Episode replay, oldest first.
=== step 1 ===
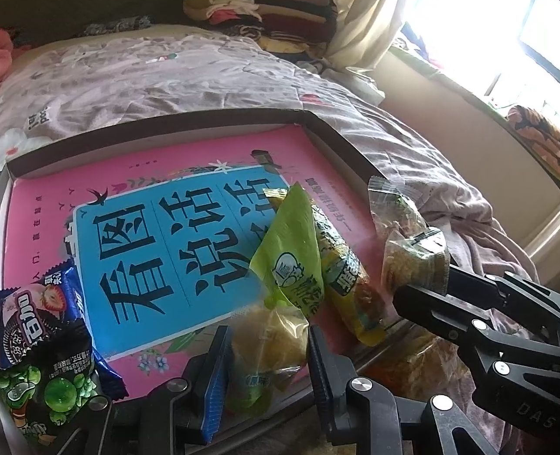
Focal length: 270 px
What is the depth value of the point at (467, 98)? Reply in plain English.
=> From the viewpoint of this photo, the point at (467, 98) is 1.170 meters away.
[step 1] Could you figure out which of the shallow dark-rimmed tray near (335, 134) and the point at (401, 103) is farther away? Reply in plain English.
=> Of the pair the shallow dark-rimmed tray near (335, 134) and the point at (401, 103), the one farther out is the point at (401, 103).
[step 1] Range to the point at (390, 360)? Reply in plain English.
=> Relative to the camera, the point at (390, 360) sits at a depth of 0.127 meters.
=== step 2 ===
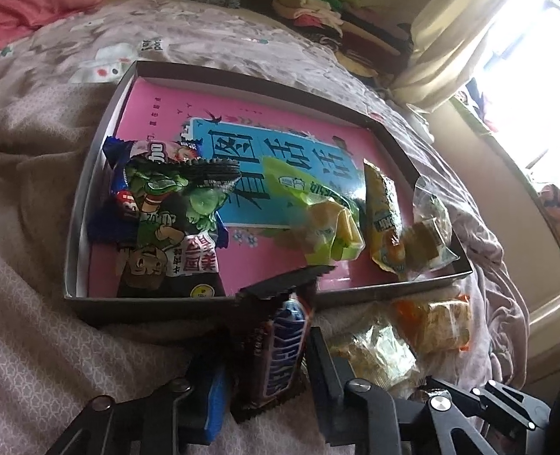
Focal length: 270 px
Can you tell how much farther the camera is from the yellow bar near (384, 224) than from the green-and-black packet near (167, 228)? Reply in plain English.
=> The front-to-back separation from the green-and-black packet near (167, 228) back to the yellow bar near (384, 224) is 0.098 meters.
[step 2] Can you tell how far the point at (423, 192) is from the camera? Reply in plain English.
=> The distance between the lens and the point at (423, 192) is 0.230 meters.
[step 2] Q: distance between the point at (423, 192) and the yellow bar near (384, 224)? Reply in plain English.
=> The distance from the point at (423, 192) to the yellow bar near (384, 224) is 0.077 meters.
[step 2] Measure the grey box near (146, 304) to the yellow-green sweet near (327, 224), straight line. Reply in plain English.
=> The Euclidean distance from the grey box near (146, 304) to the yellow-green sweet near (327, 224) measures 0.105 meters.
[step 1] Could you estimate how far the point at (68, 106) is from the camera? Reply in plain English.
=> The camera depth at the point at (68, 106) is 0.257 meters.
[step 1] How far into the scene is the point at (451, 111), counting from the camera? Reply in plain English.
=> The camera depth at the point at (451, 111) is 1.275 meters.
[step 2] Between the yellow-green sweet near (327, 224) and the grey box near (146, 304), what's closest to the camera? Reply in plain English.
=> Between the yellow-green sweet near (327, 224) and the grey box near (146, 304), the one that comes first in depth is the grey box.
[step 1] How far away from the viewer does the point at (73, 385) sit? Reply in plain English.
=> The point at (73, 385) lies at roughly 0.058 meters from the camera.
